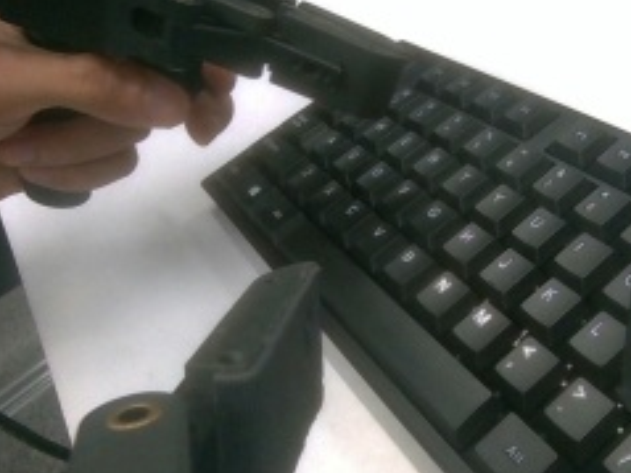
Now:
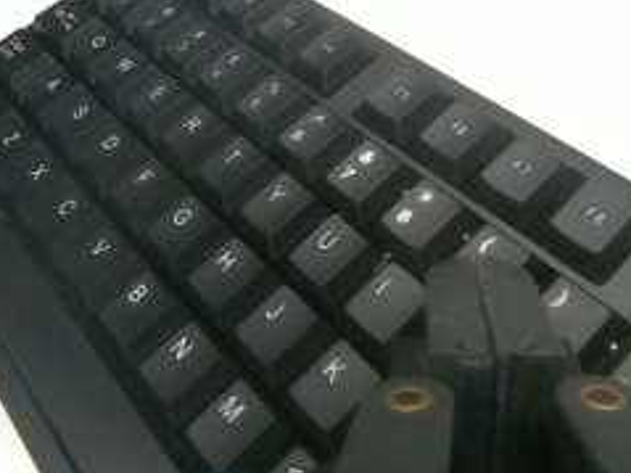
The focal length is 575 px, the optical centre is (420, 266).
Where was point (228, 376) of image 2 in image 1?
[477, 300]
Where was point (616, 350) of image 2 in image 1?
out of view
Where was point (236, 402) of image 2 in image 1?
[485, 313]
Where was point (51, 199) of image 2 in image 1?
[340, 206]
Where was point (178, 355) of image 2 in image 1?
[440, 290]
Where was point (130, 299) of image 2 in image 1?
[404, 260]
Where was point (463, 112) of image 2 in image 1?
[625, 144]
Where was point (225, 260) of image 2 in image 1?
[467, 235]
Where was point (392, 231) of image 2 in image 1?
[582, 215]
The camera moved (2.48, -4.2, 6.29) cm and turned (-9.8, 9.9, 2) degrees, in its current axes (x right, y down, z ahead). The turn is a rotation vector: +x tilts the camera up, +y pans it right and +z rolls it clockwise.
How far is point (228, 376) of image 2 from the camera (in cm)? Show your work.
Match in image 1: (477, 300)
Lens distortion: small
Without the rotation = (477, 300) rotated by (9.8, -9.9, -2) degrees = (377, 201)
Parallax in y = 201 - 376 = -175 px
Pixels from centre = 201 - 266 = -65 px
Depth = (focal length * move down - pixels from centre * move ahead) / parallax = (575 * (-4.2) - (-65) * 6.29) / (-175) = (-2415 - (-408.85)) / (-175) = -2006.15 / (-175) = 11.5 cm
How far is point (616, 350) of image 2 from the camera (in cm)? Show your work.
Match in image 1: out of view, so can't triangulate
Depth by eye ≈ 10.6 cm
